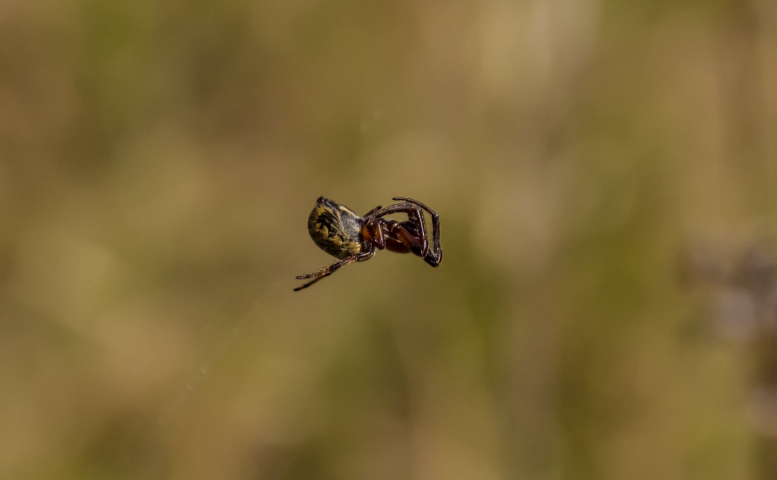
The depth of the spider is 5.8 cm.
